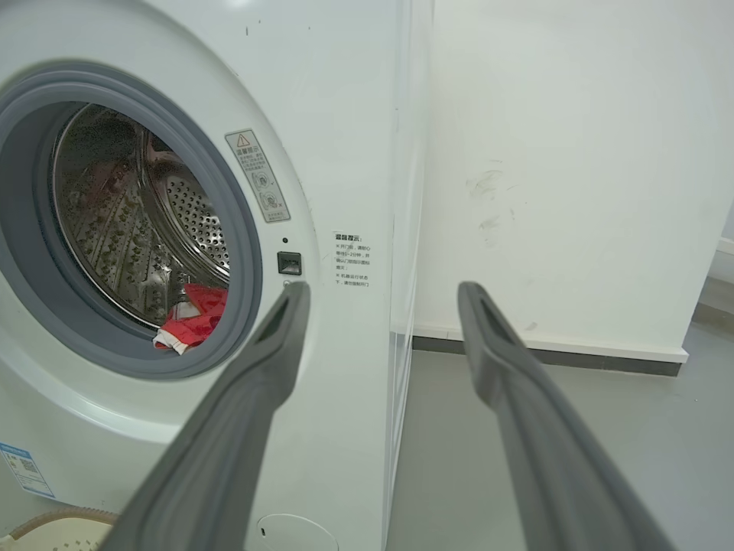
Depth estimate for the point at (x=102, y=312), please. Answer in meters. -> Around 0.52 meters.
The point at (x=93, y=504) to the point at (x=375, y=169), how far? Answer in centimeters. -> Roughly 68 centimeters.
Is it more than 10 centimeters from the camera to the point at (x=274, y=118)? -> Yes
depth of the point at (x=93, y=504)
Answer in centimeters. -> I'd estimate 58 centimeters.
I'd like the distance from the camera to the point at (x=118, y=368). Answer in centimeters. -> 47 centimeters or so.
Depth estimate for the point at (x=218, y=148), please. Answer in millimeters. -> Roughly 329 millimeters from the viewpoint.
